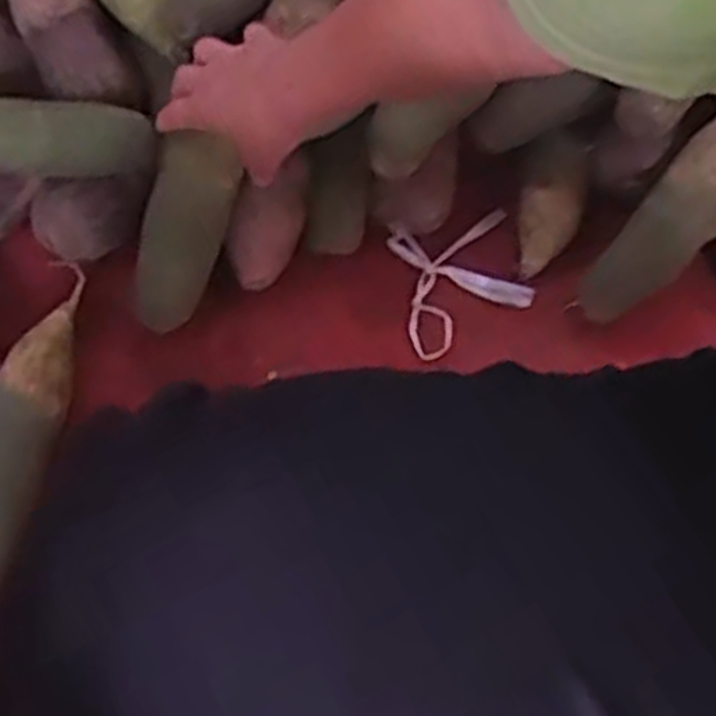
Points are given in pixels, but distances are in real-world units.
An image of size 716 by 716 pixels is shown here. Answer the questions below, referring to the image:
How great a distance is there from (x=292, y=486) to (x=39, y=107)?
1.740 feet

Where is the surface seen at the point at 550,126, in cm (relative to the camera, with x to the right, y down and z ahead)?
(16.2, -19.5, 85.2)

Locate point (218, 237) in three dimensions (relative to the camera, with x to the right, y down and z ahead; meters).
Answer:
(-0.105, -0.091, 0.756)

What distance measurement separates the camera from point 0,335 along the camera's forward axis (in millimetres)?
827

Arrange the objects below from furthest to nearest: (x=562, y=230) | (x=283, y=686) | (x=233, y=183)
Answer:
(x=562, y=230), (x=233, y=183), (x=283, y=686)

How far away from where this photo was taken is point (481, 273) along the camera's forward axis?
2.762 feet

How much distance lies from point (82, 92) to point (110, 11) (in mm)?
71

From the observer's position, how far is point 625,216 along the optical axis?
2.679 feet

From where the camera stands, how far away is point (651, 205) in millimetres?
798

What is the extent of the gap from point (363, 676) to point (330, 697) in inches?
0.42

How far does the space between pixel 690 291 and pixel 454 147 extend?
226 mm

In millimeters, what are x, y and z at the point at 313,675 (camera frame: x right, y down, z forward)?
(-12, 81, 266)

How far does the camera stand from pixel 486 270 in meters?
0.851

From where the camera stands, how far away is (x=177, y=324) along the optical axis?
2.541 feet

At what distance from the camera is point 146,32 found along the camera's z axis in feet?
2.468

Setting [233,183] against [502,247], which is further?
[502,247]

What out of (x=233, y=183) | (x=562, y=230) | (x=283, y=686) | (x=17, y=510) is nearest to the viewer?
(x=283, y=686)

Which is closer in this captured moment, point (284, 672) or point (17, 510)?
point (284, 672)

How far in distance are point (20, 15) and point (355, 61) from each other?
0.364 m

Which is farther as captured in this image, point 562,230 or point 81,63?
point 562,230

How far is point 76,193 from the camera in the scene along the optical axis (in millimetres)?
750

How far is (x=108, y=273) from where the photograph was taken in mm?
790

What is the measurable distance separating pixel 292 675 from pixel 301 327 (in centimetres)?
55.6
